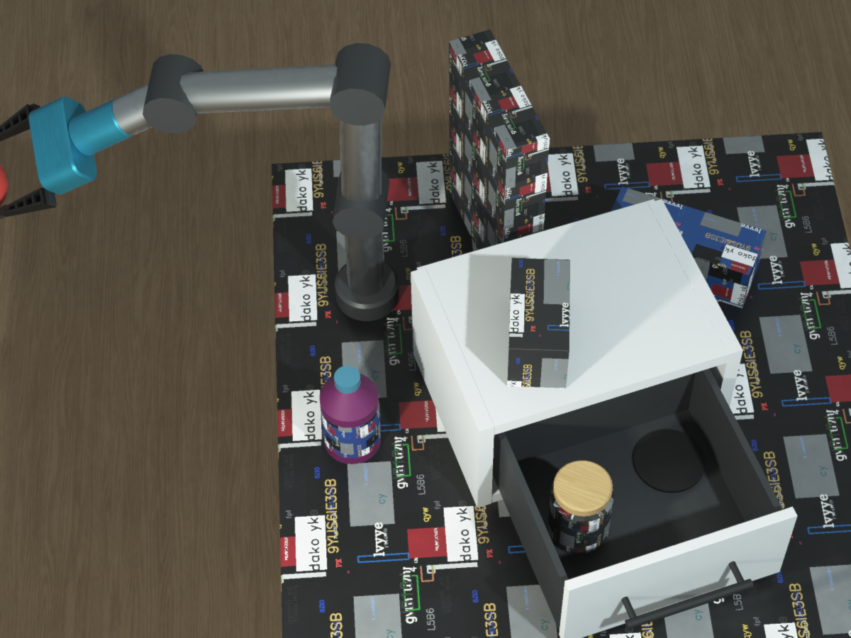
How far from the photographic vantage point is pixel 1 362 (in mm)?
3340

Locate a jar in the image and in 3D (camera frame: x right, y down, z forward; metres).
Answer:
[580, 507], at (0.172, 0.208, 2.064)

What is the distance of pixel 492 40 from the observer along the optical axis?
223.2 cm

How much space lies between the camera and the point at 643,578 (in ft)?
6.613

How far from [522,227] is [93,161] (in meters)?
0.520

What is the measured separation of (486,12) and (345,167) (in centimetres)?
174.3

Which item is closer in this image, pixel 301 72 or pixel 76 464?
pixel 301 72

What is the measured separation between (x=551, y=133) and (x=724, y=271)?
53.10 inches

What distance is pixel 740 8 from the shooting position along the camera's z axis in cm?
380.7

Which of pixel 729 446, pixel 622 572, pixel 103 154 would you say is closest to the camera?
pixel 622 572

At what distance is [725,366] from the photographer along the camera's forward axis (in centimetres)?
213.8

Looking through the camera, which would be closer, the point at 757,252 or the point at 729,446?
the point at 729,446

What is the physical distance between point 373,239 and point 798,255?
0.568m

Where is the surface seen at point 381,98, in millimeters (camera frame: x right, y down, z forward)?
(-48, -239, 2014)

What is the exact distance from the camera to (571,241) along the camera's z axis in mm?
2208

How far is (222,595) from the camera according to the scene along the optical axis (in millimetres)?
3074

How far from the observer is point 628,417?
7.278 feet

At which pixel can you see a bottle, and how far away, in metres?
(350, 416), 2.158 metres

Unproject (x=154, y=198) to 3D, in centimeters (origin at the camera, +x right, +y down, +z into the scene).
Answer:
(-51.5, -22.9, 354.7)
